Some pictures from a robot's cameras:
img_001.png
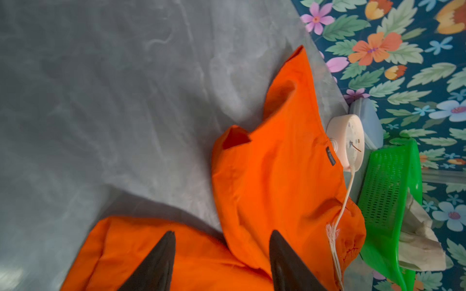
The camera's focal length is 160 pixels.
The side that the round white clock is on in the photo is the right.
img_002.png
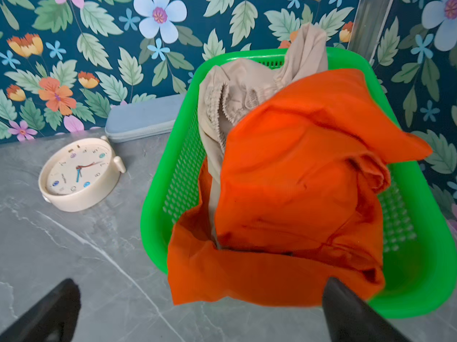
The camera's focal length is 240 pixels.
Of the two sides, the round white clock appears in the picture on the left.
